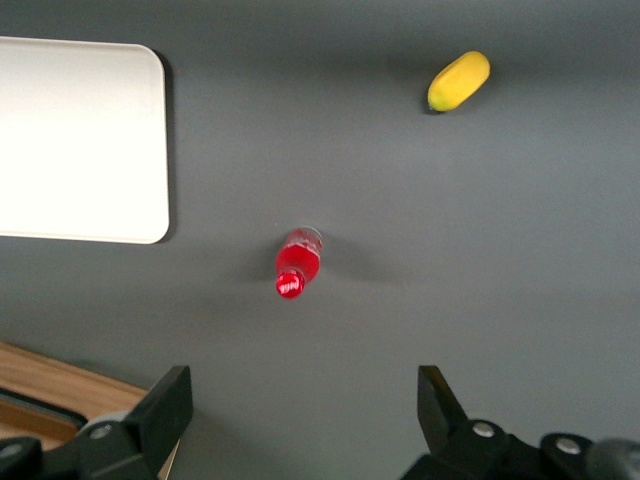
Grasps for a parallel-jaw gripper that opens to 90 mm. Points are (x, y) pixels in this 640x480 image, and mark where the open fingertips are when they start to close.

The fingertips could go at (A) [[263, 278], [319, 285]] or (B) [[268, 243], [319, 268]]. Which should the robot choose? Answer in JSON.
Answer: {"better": "A", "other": "slips"}

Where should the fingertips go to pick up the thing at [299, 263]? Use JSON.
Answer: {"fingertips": [[265, 282], [320, 272]]}

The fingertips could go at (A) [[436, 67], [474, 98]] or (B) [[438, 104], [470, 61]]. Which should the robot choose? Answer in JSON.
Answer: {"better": "A", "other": "too_narrow"}

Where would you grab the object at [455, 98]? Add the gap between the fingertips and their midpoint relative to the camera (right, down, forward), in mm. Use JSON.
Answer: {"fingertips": [[439, 63], [469, 103]], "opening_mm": 66, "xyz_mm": [170, -206, 502]}

